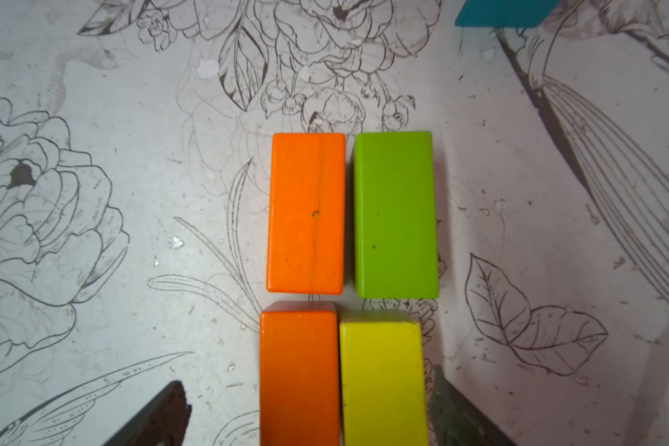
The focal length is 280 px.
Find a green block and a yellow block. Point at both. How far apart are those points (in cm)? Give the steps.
Green block: pixel (393, 157), depth ≈ 10.7 cm
Yellow block: pixel (382, 375), depth ≈ 10.1 cm
Offset across the image ≈ 7.6 cm
Depth offset = 10.7 − 10.1 = 0.6 cm
Total distance = √(offset across the image² + depth offset²) = √(7.6² + 0.6²) = 7.6 cm
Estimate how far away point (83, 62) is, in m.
0.15
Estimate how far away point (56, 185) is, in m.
0.15
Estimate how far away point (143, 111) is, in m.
0.15
